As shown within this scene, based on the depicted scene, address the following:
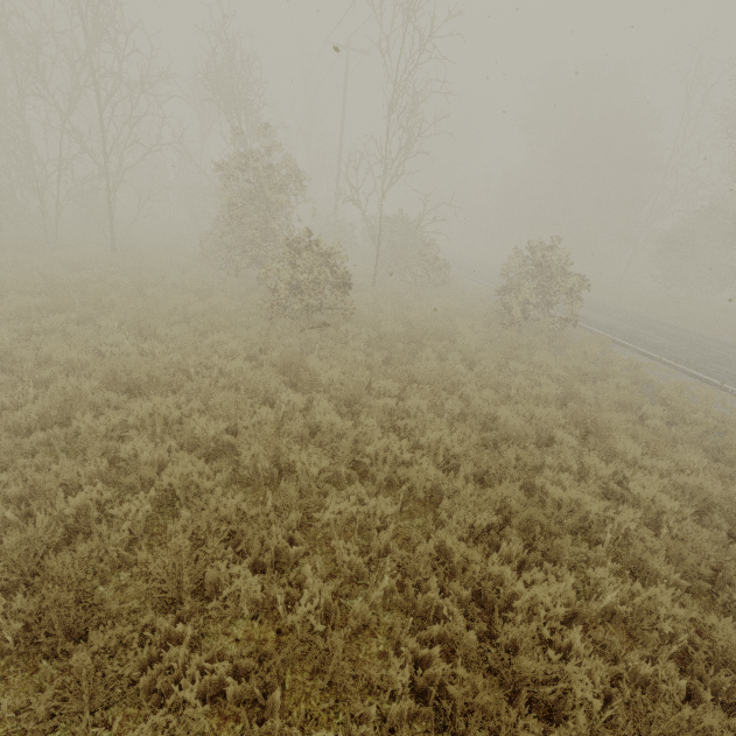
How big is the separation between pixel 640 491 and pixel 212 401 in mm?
6680

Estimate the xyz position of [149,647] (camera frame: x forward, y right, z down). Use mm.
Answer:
(3065, -1783, 2290)

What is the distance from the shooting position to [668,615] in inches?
157

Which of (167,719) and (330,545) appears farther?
(330,545)

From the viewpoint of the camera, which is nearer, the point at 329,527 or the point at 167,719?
the point at 167,719

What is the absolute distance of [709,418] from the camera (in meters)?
8.32

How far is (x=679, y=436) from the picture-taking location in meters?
7.70

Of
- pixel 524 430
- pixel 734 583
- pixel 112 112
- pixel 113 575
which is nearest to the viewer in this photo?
pixel 113 575

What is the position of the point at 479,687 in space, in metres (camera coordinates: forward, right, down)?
(2.81, 0.84, 2.41)

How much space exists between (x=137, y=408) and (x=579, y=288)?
1362cm

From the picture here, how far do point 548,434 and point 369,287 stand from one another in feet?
37.6

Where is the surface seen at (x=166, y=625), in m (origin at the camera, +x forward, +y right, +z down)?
(3.15, -1.70, 2.17)

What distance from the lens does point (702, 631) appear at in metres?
4.11

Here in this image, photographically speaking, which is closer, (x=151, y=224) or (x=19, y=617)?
(x=19, y=617)

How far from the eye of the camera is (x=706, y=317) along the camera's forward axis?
71.6 ft

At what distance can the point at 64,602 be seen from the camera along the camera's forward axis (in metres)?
3.10

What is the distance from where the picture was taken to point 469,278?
23601 millimetres

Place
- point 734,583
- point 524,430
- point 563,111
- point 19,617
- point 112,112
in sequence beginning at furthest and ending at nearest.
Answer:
point 563,111, point 112,112, point 524,430, point 734,583, point 19,617

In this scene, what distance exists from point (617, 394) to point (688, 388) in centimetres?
327

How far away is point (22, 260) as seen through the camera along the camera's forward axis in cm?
1262

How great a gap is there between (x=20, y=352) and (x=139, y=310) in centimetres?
291

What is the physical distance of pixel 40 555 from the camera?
3.60 metres
